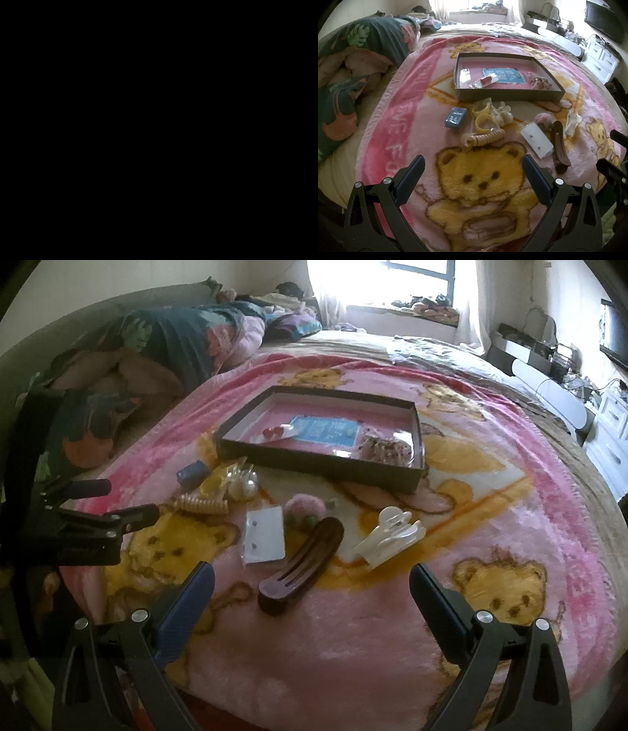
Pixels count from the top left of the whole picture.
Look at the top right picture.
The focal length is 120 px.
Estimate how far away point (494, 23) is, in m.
1.225
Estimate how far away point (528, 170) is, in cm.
9.4
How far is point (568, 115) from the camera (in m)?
0.229
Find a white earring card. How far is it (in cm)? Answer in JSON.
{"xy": [537, 140], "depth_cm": 19.1}
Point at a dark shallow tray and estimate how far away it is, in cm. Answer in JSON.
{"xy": [510, 95], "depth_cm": 25.5}
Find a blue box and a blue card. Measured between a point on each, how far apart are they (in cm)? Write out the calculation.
Blue box: at (455, 116), depth ≈ 21.4 cm
Blue card: at (503, 75), depth ≈ 33.5 cm
Offset in the image plane ≈ 18.1 cm
Depth offset = 33.5 - 21.4 = 12.1 cm
Straight-line distance = √(offset in the image plane² + depth offset²) = √(18.1² + 12.1²) = 21.8 cm
